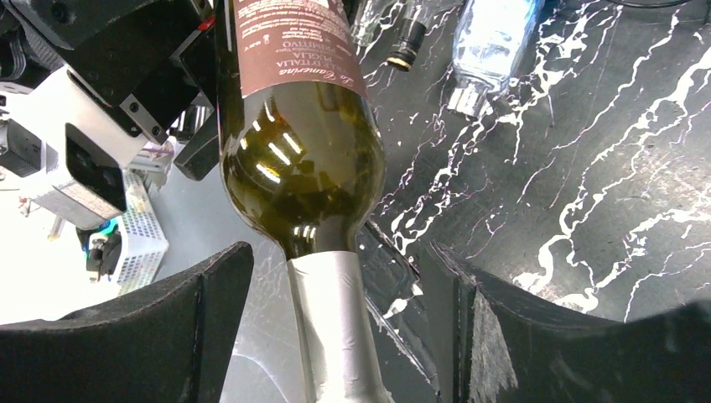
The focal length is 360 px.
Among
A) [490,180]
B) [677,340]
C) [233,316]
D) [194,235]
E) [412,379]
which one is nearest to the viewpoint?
[677,340]

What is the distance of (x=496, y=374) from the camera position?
0.246ft

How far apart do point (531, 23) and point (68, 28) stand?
0.32m

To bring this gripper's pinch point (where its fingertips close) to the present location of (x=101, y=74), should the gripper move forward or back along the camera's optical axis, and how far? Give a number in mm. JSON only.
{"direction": "forward", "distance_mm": 31}

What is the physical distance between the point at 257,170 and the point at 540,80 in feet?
1.08

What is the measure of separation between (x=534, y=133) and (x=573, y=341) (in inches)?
13.75

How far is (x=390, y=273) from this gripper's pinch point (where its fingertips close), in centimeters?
30.7

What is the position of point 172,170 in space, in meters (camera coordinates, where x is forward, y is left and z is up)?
(0.843, 0.428, 0.082)

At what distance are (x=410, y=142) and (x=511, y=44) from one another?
0.16 m

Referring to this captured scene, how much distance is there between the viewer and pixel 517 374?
6.6cm

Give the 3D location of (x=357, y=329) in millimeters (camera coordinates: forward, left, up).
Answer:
(121, 0, -41)

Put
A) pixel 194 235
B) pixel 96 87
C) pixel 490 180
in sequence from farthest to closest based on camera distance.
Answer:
pixel 194 235 → pixel 490 180 → pixel 96 87

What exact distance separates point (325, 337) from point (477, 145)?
322mm

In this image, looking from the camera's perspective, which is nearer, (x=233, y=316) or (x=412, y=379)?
(x=233, y=316)

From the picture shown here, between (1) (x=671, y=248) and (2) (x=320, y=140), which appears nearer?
(2) (x=320, y=140)

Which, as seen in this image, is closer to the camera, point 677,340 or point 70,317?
point 677,340

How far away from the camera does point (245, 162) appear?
136 mm

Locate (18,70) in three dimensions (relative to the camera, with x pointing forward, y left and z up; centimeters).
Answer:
(24.8, 23.2, 9.2)

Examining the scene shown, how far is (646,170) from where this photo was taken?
0.30 metres

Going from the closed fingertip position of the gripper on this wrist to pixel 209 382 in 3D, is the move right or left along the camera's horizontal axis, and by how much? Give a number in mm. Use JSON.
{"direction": "left", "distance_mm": 34}

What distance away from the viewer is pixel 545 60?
35.4 cm

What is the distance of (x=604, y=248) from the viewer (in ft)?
1.02

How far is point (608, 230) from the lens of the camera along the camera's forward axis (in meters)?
0.31

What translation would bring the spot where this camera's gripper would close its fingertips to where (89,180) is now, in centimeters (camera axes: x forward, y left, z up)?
(3.1, 12.6, 3.0)

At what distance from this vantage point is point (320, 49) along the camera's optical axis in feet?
0.50

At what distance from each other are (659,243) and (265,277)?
19.72 inches

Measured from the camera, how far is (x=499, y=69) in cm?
31.3
